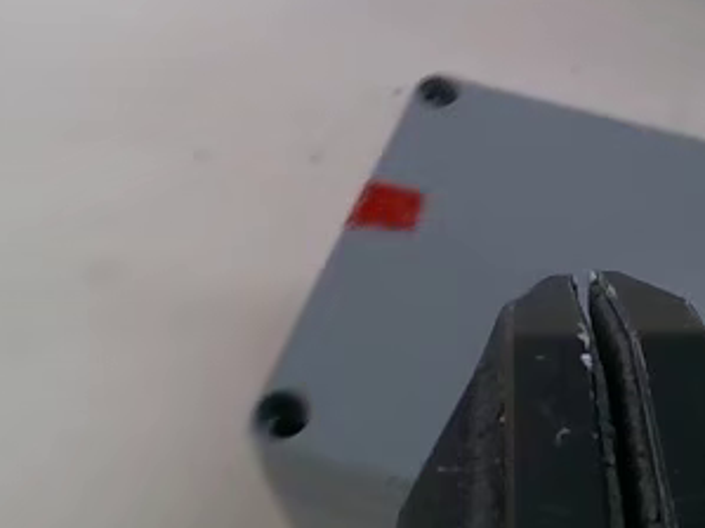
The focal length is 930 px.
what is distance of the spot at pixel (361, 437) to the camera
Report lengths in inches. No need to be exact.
5

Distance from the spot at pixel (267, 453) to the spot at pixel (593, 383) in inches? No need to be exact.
3

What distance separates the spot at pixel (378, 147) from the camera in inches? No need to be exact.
9

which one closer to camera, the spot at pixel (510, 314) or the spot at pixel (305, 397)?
spot at pixel (510, 314)

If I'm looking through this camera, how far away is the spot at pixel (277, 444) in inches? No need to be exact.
5

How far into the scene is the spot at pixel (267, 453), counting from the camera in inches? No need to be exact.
5

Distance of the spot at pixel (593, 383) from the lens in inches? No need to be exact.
3

